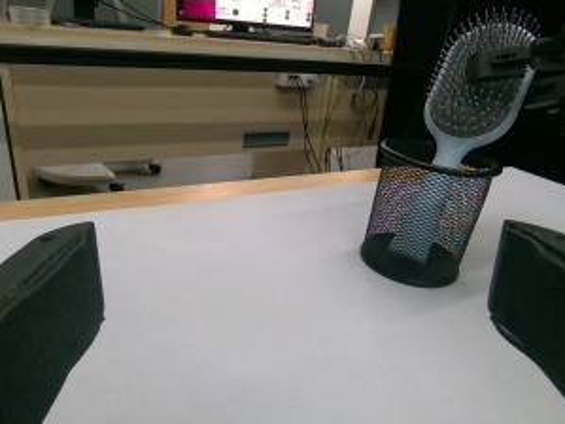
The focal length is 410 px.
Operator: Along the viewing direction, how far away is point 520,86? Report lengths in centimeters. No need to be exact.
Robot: ~34 cm.
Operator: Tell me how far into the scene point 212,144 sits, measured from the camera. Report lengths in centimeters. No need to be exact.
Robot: ~155 cm.
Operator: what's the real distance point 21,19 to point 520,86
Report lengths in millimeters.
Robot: ~1260 mm.
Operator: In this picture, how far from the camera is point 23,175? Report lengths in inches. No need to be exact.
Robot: ~48 in.
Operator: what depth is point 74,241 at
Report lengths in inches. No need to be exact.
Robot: ~3 in.
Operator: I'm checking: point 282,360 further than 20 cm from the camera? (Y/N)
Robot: Y.
